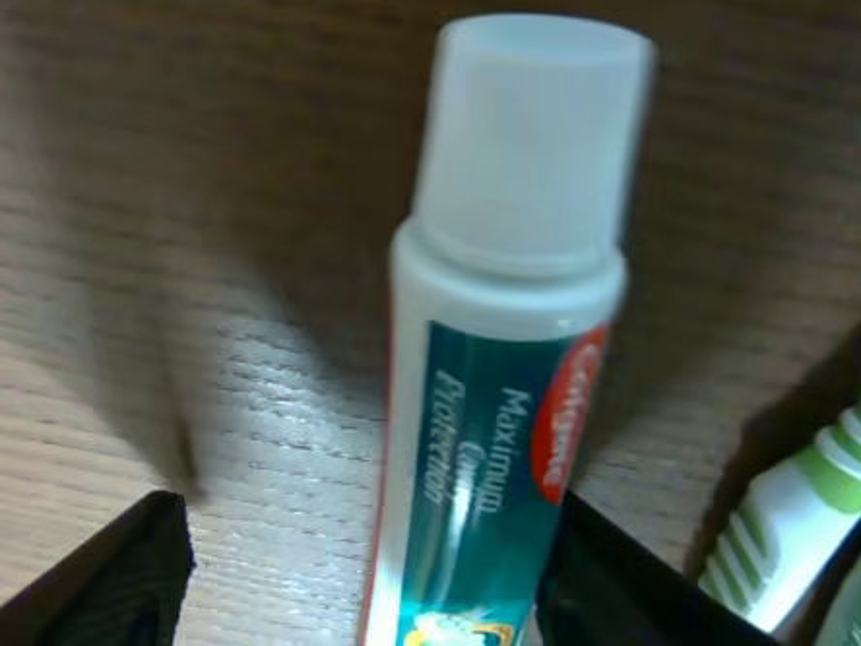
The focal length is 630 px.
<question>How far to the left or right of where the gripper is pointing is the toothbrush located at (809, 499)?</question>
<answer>5.7 centimeters right</answer>
